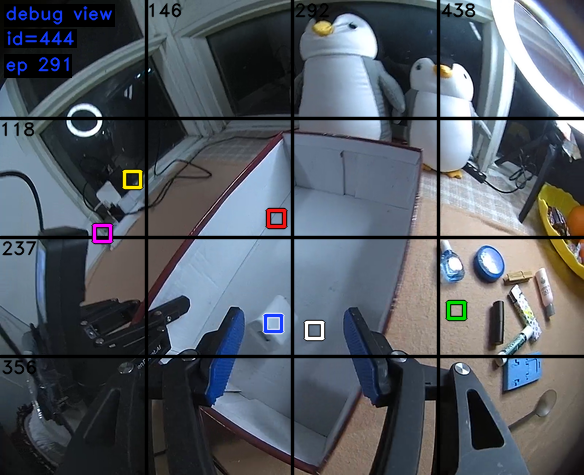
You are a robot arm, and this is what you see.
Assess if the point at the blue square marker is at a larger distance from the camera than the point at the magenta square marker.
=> No.
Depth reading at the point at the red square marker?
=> ~33 cm.
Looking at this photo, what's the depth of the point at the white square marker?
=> ~23 cm.
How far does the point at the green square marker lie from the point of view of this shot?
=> ~20 cm.
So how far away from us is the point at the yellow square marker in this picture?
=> ~47 cm.
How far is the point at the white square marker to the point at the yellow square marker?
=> ~59 cm.
